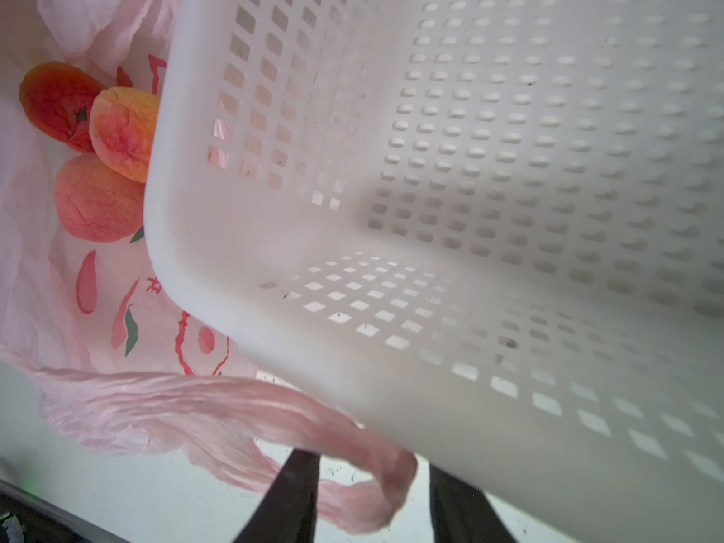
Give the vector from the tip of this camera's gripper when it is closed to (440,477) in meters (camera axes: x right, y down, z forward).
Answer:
(0.015, -0.005, -0.024)

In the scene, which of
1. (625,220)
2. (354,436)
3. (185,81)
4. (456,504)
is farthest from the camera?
(625,220)

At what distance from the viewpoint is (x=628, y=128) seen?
13.8 centimetres

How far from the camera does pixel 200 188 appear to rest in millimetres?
125

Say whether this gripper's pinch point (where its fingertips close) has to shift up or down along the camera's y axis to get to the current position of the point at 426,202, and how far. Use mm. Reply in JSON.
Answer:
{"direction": "up", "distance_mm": 88}

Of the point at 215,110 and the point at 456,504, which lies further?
the point at 215,110

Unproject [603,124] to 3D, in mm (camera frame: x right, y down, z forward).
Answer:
(117, -66, 143)

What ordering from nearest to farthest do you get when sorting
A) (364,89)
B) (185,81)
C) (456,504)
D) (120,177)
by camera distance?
1. (456,504)
2. (185,81)
3. (364,89)
4. (120,177)

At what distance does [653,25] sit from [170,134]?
21.5 centimetres

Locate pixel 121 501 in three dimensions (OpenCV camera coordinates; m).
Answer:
(-0.226, 0.201, 0.294)

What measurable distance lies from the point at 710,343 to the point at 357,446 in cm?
15.7

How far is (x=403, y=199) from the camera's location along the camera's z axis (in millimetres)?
183

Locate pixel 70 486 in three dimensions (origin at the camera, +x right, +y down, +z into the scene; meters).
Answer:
(-0.302, 0.208, 0.328)

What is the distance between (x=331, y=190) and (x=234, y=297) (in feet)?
0.31

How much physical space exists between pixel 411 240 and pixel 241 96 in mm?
108

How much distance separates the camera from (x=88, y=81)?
0.838 feet

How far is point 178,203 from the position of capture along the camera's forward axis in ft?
0.39

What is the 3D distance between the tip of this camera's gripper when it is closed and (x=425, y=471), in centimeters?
10.4

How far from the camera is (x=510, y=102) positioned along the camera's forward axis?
6.29 inches

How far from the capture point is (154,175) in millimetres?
118

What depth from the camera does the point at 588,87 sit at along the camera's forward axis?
0.14 m

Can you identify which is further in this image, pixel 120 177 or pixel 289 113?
pixel 120 177

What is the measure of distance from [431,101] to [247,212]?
0.12 m

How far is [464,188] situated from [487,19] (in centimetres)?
8.8

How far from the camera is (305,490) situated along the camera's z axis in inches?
2.88

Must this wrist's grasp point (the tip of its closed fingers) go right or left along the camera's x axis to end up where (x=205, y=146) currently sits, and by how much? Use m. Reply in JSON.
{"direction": "left", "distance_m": 0.066}
